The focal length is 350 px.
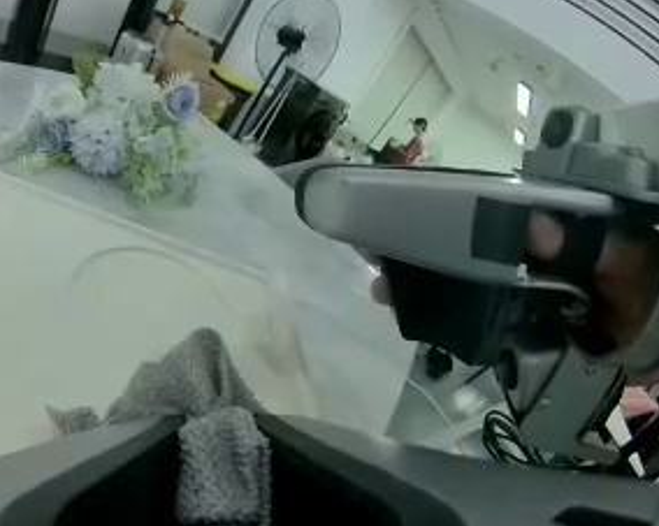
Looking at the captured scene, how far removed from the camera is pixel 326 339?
1.135ft

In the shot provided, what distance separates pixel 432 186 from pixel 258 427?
9.0cm

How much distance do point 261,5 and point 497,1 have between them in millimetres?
2225

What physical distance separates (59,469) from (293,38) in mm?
2895

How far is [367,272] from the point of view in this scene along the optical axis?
1.779 ft

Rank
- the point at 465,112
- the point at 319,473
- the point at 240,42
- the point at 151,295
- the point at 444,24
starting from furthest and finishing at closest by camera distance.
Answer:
the point at 465,112, the point at 444,24, the point at 240,42, the point at 151,295, the point at 319,473

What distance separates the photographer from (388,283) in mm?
164

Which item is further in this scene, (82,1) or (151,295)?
(82,1)

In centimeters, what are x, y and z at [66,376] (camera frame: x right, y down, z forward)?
(-9.3, 4.4, 10.1)

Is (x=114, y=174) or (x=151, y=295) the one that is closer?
(x=151, y=295)

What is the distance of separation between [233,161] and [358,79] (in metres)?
4.076

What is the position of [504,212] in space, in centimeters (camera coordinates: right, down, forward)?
(5.5, -1.5, 11.0)

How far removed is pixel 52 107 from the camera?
9.22 inches

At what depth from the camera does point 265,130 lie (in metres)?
2.935

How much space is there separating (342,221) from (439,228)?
0.106 feet

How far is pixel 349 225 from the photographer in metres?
0.125

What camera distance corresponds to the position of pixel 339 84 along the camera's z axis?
12.707 ft

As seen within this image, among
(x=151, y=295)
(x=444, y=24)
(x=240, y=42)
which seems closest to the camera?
(x=151, y=295)

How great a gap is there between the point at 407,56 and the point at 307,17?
2.424 meters

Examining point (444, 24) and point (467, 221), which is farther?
point (444, 24)

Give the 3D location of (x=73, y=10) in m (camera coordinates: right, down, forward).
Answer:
(-1.633, -1.796, 1.641)

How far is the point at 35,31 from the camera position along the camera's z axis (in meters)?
1.532

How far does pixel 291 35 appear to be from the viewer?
2.364 metres
